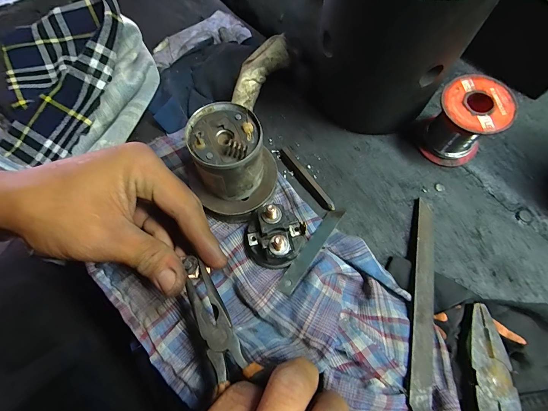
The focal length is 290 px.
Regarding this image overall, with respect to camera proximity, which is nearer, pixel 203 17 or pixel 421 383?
pixel 421 383

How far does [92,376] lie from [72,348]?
43mm

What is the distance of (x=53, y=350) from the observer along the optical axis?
363 mm

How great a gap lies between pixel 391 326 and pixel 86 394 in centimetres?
37.8

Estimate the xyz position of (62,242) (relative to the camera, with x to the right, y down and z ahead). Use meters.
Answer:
(-0.119, 0.021, 0.166)

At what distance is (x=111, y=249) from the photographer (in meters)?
0.17

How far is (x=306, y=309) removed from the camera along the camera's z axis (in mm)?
198

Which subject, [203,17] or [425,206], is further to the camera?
[203,17]

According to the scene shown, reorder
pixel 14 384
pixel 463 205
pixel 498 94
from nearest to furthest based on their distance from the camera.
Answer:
pixel 498 94
pixel 463 205
pixel 14 384

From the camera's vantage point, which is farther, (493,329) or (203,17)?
(203,17)

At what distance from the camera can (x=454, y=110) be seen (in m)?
0.22

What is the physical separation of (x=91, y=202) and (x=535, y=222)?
0.33 metres

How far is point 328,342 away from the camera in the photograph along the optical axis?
0.617ft

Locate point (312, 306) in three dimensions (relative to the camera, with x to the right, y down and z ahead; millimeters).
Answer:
(26, 68, 198)

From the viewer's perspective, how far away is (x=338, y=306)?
20.0 centimetres

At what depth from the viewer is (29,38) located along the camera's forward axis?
316 millimetres

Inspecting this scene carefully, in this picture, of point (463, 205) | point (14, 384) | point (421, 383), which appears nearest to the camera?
point (421, 383)

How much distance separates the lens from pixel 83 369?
1.200 feet

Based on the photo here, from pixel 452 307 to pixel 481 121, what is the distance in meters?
0.14

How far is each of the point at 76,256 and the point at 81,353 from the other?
0.29 m

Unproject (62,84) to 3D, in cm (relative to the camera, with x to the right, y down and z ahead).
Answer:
(-19.5, -11.2, 27.1)

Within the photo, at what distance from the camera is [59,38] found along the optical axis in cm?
32.1

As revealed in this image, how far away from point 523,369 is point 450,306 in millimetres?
57
